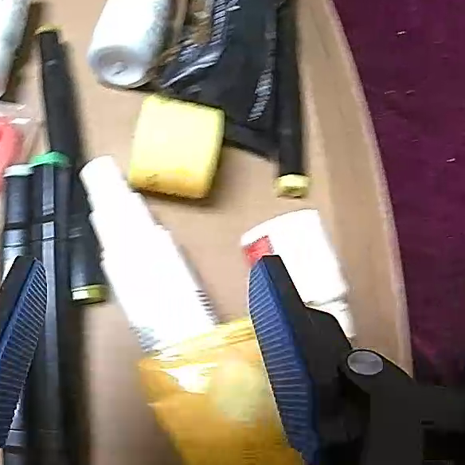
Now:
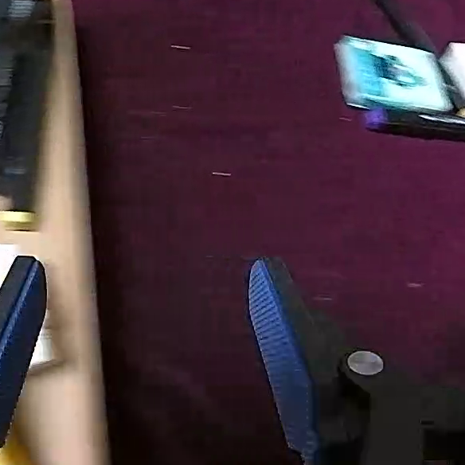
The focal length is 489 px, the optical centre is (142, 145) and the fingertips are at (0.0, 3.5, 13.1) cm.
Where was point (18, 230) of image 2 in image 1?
[293, 197]
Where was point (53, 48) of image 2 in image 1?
[300, 10]
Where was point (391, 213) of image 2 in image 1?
out of view
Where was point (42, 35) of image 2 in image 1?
out of view
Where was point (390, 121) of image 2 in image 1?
out of view
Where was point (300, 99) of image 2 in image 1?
out of view
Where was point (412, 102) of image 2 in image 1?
out of view
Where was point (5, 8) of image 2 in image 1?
out of view
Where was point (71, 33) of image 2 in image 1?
out of view
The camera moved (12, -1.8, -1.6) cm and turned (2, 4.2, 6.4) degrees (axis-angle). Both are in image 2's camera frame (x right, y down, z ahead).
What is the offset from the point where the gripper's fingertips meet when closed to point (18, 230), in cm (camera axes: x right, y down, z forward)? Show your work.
Same point in image 1: (293, 197)
Lens distortion: small
Corrected for the turn = (293, 197) rotated by (-2, -4.2, -6.4) degrees = (261, 198)
Shift in x = 261 - 18 = 243 px
Pixels from centre = 261 - 142 = 119 px
Depth = (focal length × move right - pixels from centre × move ahead) / shift = (489 × 12 - 119 × (-1.6)) / 243 = (5868 - (-190.4)) / 243 = 6058.4 / 243 = 24.9 cm
Right of the camera ≈ -6.5 cm
Down from the camera ≈ 4.5 cm
Offset = (right, down, depth) - fingertips = (-6.5, 4.5, 24.9) - (0.0, 3.5, 13.1) = (-6.5, 1.0, 11.8) cm
Between the fingers? no
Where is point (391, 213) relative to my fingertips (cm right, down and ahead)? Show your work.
Same point in image 1: out of view, so can't triangulate
Depth by eye ≈ 26.8 cm
Right of the camera ≈ 15.1 cm
Down from the camera ≈ 4.1 cm
Offset = (right, down, depth) - fingertips = (15.1, 4.1, 26.8) - (0.0, 3.5, 13.1) = (15.1, 0.6, 13.7) cm
Between the fingers? no
